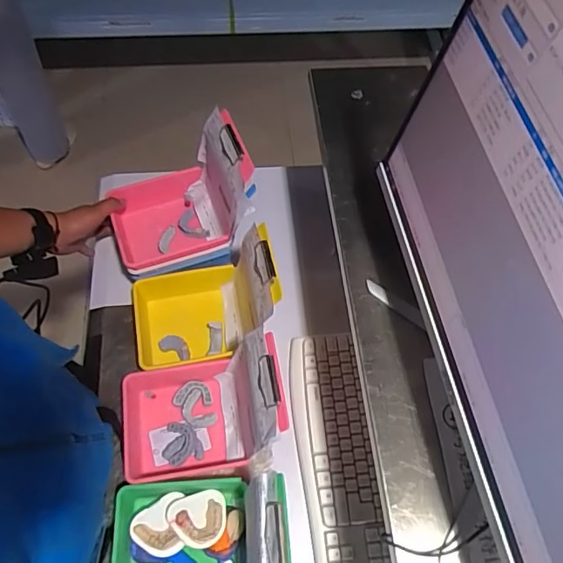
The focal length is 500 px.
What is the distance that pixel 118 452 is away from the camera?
2.349ft

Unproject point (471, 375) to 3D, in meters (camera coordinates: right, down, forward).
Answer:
(0.171, 0.084, 0.447)

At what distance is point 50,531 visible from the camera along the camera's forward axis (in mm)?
385

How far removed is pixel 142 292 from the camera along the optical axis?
824 mm

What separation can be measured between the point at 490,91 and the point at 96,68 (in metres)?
2.337

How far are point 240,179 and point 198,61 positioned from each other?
1.703 metres

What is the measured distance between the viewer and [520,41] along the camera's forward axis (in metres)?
0.352

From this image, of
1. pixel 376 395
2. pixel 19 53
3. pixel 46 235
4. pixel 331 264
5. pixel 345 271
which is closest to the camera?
pixel 376 395

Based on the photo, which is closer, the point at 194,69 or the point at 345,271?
the point at 345,271

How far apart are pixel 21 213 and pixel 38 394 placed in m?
0.349

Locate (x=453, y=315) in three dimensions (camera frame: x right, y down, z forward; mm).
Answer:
(160, 32, 461)

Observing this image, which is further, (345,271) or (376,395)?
(345,271)

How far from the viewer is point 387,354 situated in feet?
1.889

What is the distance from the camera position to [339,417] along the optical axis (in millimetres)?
742

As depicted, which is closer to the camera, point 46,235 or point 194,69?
point 46,235

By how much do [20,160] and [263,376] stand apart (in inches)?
64.01

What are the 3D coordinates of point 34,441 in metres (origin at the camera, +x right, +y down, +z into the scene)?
(-0.194, 0.126, 0.391)

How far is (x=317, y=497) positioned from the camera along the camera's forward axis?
0.692 meters

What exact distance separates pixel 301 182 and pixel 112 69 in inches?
69.35

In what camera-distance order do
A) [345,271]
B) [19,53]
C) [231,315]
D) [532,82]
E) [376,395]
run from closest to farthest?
[532,82] → [376,395] → [345,271] → [231,315] → [19,53]

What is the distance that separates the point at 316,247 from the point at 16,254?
0.500 metres

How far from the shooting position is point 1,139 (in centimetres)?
178.5

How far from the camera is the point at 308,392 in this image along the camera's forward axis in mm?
759
